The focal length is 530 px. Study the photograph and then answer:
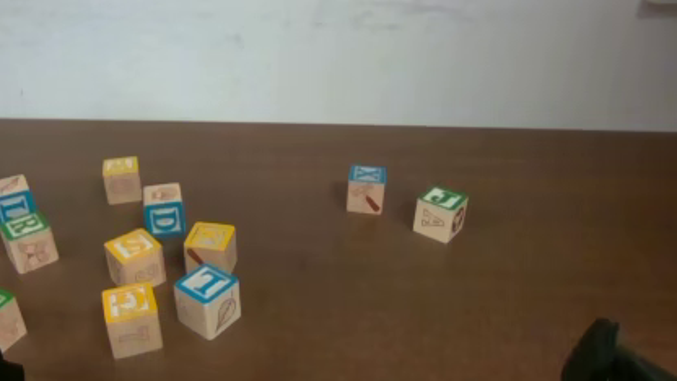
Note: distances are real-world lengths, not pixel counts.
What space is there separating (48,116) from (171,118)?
0.514ft

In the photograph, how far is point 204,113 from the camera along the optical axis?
61.6cm

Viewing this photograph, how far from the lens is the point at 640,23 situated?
1.923ft

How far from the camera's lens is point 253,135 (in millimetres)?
594

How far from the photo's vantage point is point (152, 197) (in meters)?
0.407

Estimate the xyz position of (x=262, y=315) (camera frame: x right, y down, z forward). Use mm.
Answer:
(-51, 83, 349)

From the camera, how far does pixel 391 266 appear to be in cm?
40.4

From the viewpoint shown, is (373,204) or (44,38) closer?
(373,204)

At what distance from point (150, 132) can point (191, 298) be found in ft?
1.090

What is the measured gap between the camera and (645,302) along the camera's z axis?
1.277 ft

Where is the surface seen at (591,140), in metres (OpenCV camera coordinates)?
(0.274, -0.055, 0.620)

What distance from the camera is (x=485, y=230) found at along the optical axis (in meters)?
0.455

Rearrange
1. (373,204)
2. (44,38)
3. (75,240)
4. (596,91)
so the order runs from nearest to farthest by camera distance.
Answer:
(75,240), (373,204), (44,38), (596,91)

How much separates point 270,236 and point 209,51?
0.262 m

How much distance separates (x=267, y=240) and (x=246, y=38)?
0.260 m

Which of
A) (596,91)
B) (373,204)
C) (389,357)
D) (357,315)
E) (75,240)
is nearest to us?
(389,357)

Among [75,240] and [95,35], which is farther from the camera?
[95,35]

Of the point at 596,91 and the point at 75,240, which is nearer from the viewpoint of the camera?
the point at 75,240

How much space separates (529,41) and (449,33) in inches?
3.35

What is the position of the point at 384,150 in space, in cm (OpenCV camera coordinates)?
(4.7, -4.3, 57.5)

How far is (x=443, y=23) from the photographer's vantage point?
57.6 cm

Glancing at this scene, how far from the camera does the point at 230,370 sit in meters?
0.307

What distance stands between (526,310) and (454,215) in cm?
8.7
